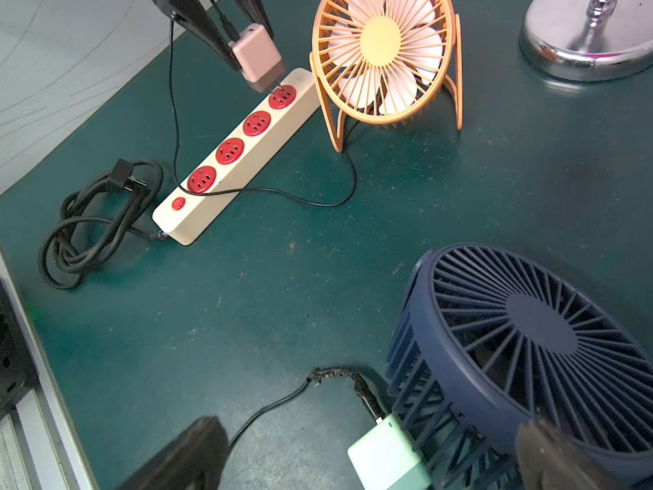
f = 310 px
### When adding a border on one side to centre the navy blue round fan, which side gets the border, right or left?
right

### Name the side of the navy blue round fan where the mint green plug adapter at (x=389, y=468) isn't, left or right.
right

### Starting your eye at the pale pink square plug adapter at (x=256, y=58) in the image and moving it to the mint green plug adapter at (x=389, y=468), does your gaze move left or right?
right

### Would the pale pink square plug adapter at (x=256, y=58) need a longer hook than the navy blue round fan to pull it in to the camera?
yes

